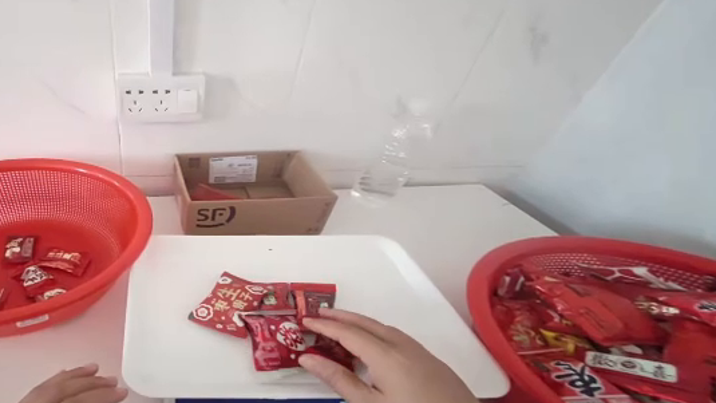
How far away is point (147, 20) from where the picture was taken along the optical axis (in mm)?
443

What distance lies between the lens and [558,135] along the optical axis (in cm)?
86.6

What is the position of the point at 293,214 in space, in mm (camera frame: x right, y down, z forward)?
(-80, 24, 599)

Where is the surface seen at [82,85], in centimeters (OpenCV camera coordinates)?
(-33.7, -20.6, 46.8)

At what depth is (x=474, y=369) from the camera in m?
0.416

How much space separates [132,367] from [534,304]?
1.310 ft

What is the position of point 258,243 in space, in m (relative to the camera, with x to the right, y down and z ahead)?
(-0.106, 0.066, 0.497)

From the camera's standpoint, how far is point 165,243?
45.4cm

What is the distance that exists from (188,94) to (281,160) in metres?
0.219

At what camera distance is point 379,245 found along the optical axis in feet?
1.793

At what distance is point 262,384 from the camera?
340 mm

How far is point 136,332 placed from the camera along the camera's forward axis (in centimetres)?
33.1

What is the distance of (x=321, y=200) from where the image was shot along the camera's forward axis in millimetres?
605

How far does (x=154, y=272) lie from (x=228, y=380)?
14.3 centimetres

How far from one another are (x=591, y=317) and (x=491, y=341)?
0.099 m

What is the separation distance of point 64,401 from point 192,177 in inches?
18.73

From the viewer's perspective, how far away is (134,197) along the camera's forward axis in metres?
0.463
